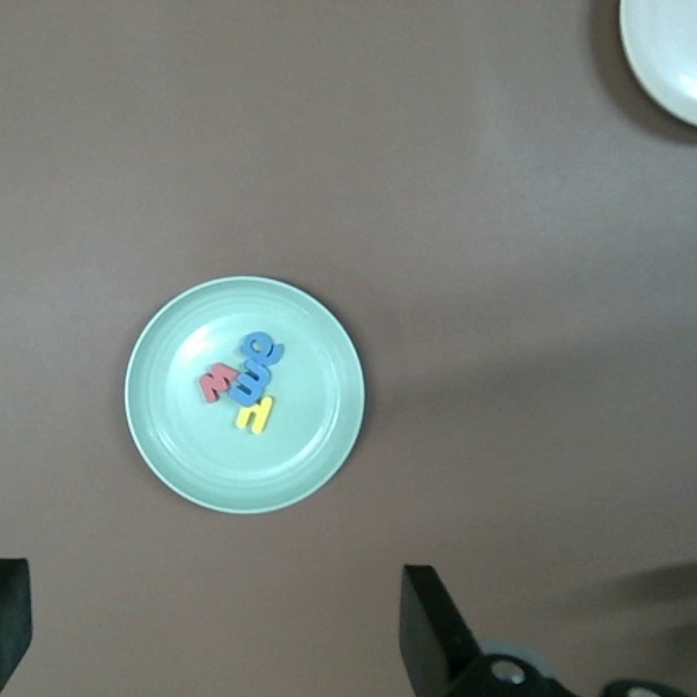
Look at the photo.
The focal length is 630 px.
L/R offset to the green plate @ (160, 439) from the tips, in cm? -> Left by 7.4 cm.
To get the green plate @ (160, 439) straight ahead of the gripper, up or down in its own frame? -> Down.
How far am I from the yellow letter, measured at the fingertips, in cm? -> 38.0 cm.
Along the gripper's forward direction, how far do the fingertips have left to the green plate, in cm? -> 37.6 cm.
